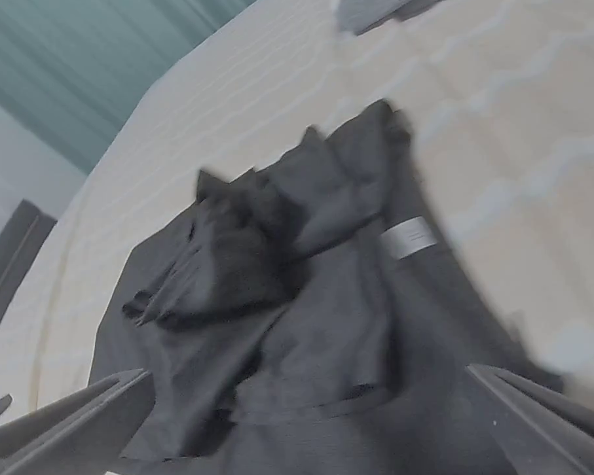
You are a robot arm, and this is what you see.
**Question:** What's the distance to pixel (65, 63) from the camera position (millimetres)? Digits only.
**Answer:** 1614

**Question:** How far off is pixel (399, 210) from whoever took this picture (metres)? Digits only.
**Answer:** 0.173

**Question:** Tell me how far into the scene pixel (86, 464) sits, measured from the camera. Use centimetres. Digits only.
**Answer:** 6.0

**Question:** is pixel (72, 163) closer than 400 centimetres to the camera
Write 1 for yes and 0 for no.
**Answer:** 1

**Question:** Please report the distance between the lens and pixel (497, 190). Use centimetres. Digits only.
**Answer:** 15.5

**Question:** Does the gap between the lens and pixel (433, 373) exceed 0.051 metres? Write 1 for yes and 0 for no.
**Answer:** 1

